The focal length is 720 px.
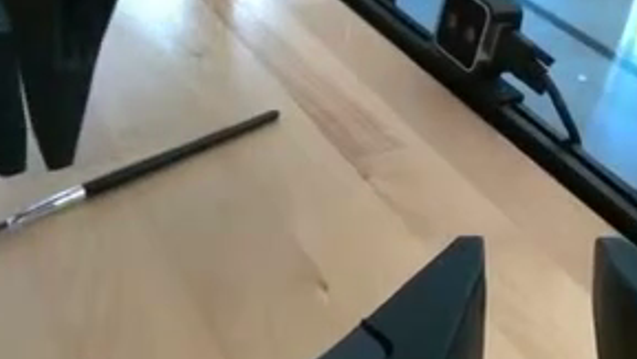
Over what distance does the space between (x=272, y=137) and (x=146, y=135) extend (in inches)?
2.34

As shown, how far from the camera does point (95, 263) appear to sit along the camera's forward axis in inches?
11.79

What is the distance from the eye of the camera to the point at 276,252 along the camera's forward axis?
0.307 metres

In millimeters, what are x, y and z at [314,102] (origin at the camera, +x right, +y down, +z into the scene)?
(-1, -43, 407)

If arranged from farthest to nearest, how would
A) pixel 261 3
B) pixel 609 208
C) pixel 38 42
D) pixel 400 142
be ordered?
1. pixel 261 3
2. pixel 400 142
3. pixel 609 208
4. pixel 38 42

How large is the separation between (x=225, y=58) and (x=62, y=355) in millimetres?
223

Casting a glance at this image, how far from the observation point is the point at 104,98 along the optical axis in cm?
39.5

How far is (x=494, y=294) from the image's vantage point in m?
0.291

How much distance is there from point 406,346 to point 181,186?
27.9 centimetres

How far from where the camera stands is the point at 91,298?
0.285 m

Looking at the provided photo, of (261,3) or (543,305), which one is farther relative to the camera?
(261,3)

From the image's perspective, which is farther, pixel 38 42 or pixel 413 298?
pixel 38 42

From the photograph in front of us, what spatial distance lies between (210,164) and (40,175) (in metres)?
0.070

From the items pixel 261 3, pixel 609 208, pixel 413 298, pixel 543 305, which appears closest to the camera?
pixel 413 298

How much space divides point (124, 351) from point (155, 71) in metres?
0.199

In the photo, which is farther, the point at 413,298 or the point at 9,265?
the point at 9,265

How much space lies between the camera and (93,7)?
272mm

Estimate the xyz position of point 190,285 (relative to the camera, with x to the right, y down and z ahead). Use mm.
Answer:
(-47, 40, 291)

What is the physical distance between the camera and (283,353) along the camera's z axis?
265mm

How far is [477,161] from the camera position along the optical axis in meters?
0.368

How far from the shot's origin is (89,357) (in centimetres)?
26.2

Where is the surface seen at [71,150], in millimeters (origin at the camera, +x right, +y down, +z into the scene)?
(-85, -11, 275)

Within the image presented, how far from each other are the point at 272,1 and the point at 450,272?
1.472ft
